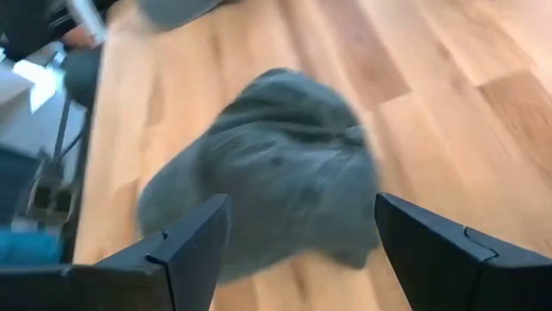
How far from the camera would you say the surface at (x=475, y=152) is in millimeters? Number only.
214
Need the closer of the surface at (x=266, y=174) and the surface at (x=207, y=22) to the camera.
surface at (x=266, y=174)
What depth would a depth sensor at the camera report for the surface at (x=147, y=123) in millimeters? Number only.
370
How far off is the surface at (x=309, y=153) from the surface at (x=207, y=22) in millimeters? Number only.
302
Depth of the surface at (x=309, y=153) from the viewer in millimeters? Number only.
218
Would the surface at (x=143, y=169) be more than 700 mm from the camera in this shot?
No
